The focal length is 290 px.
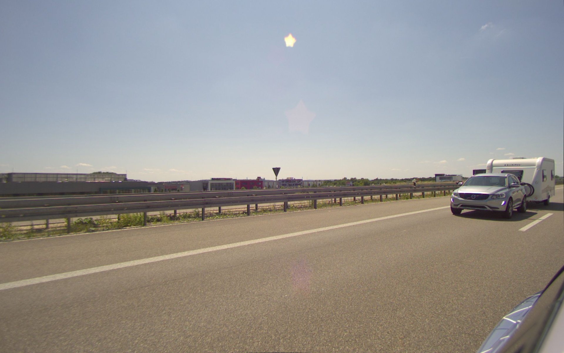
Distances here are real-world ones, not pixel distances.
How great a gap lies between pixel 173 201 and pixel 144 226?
10.7ft

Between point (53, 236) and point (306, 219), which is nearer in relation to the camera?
point (53, 236)

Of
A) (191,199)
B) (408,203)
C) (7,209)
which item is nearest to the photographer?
(7,209)

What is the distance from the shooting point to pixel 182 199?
1215 cm

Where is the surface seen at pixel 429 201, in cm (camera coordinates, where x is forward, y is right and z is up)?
(1719, 894, -159)

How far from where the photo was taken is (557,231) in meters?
7.83

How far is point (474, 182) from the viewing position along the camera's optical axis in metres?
13.1

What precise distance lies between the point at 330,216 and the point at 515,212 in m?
7.06

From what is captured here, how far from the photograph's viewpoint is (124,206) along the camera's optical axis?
8715 millimetres

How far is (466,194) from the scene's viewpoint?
36.6 ft

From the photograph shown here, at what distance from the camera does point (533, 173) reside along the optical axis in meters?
14.3

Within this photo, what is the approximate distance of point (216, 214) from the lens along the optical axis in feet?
41.0

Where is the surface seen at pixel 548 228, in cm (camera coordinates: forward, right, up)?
(826, 765, -150)

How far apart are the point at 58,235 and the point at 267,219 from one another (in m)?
5.76

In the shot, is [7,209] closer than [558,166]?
Yes

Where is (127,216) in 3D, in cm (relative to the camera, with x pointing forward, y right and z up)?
(960, -494, -136)

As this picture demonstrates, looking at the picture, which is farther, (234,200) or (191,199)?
(191,199)

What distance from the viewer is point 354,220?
977 cm

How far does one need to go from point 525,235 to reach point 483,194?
12.1 feet

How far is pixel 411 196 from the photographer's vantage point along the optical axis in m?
21.8

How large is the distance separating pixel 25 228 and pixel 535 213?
17995 mm

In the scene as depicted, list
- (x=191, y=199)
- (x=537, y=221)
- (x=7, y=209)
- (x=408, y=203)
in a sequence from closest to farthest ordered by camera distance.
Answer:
1. (x=7, y=209)
2. (x=537, y=221)
3. (x=191, y=199)
4. (x=408, y=203)

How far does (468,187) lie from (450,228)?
414 centimetres
